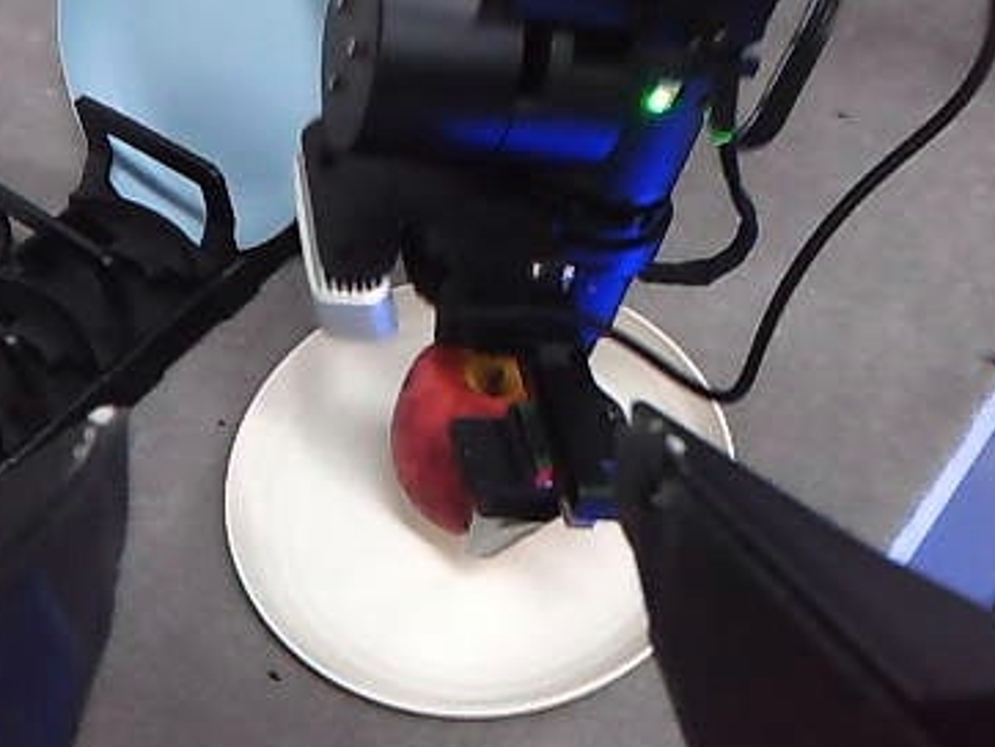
tool tip to the plate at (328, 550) along axis: 30.7 centimeters
the apple forward separation from the jaw tips along the gripper's pointing direction: 28.7 centimeters
the apple L/R of the gripper: right
wrist image vertical delta from the gripper axis to the plate: 23.8 centimeters down
the plate lateral displacement from the gripper axis: 1.9 centimeters to the left
